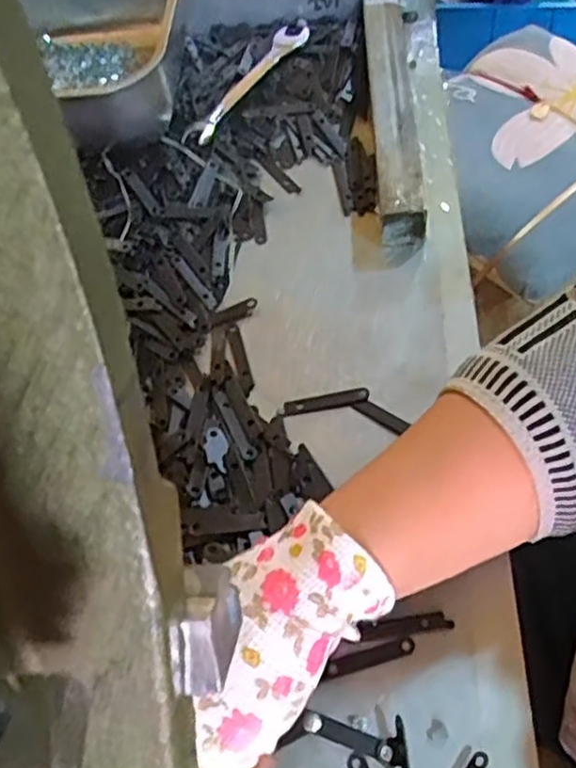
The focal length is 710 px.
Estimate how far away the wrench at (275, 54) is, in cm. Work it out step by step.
Edges: (308, 25), (197, 139)
True size across the view: about 12.2 cm
Size in the image = sqrt((308 - 197)^2 + (139 - 25)^2) = 159 px
Distance = focal length * true size / size in the image = 710 * 12.2 / 159 = 54.5 cm
